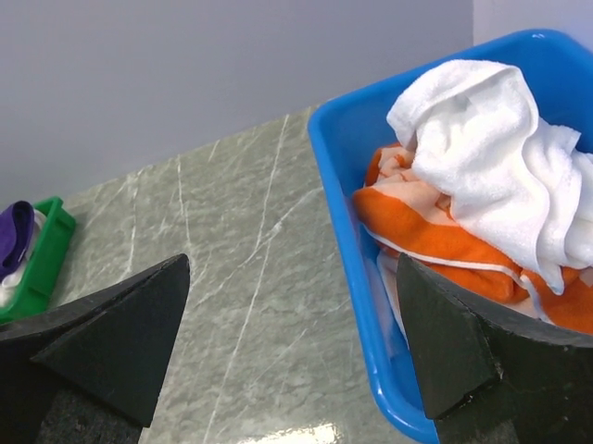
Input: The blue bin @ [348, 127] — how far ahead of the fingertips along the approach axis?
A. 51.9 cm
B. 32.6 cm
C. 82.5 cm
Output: B. 32.6 cm
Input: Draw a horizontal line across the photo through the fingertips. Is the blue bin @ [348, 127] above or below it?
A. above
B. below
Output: A. above
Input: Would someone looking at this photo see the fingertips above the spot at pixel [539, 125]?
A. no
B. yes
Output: A. no
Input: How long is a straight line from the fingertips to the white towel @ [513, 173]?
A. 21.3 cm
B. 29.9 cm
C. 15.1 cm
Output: B. 29.9 cm
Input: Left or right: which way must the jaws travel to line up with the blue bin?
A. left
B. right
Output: B. right
